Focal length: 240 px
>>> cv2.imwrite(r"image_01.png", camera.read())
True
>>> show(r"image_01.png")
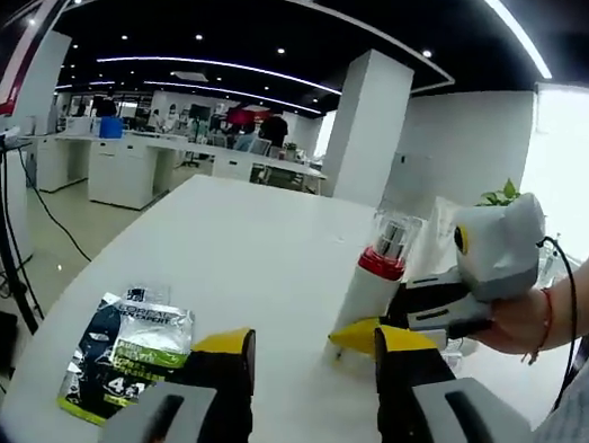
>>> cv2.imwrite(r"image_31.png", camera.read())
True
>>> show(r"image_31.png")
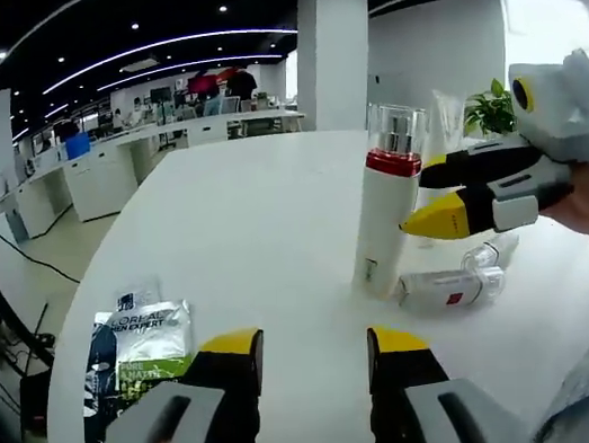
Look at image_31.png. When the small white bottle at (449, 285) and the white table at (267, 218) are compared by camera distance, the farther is the white table.
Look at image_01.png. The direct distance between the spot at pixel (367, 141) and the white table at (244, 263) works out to 256.9 centimeters.
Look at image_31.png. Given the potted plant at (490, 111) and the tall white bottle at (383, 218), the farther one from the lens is the potted plant.
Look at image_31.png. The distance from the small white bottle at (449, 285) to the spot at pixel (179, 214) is 39.6 centimeters.
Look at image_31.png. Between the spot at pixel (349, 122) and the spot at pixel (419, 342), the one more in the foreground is the spot at pixel (419, 342).
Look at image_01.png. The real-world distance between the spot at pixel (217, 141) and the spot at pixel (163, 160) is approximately 115.1 centimeters.
